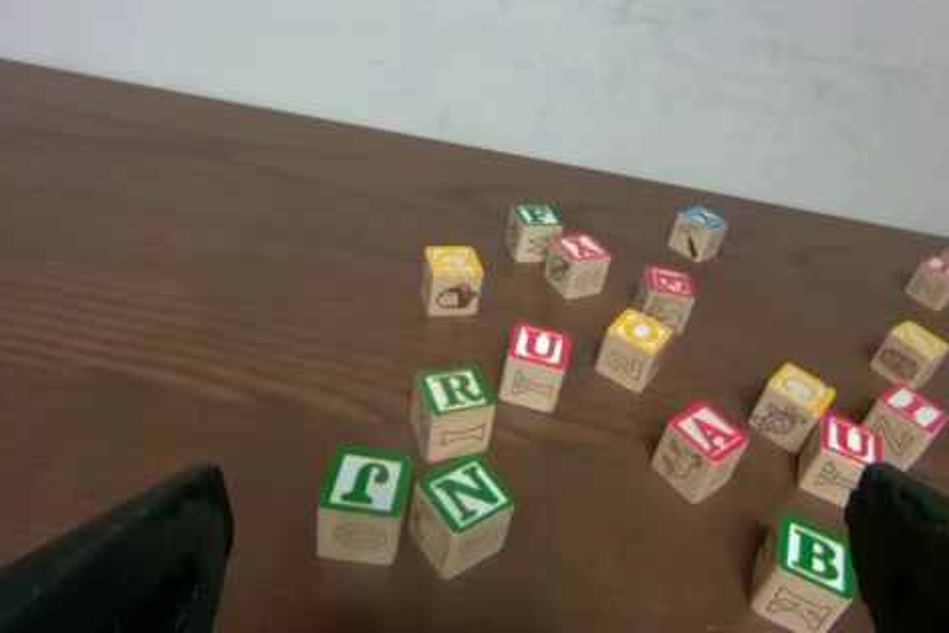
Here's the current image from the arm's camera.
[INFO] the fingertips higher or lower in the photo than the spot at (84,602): higher
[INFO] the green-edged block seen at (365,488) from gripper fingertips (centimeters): 17
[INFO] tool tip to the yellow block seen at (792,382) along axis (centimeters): 22
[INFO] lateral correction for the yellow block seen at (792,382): right
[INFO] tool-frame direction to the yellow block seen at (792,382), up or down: down
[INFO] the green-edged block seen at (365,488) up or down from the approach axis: down
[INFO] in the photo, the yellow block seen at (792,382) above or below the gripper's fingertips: above
